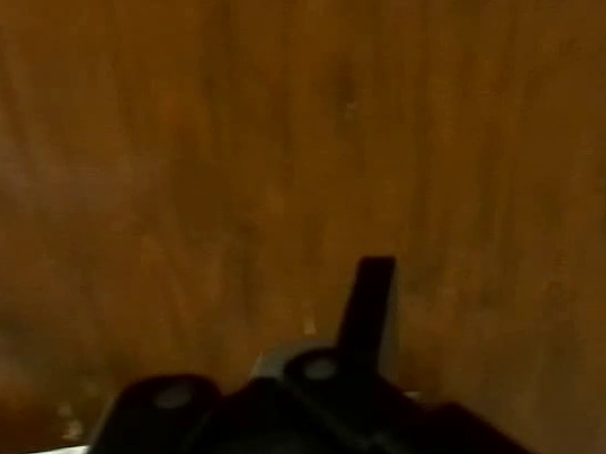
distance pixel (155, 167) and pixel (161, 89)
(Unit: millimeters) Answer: 62 mm
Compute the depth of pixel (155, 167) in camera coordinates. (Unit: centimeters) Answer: 60.7 cm
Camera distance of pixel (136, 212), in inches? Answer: 24.8 in
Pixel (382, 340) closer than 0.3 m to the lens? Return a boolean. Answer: true
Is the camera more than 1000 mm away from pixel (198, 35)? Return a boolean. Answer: false
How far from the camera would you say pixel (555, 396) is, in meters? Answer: 0.749 m
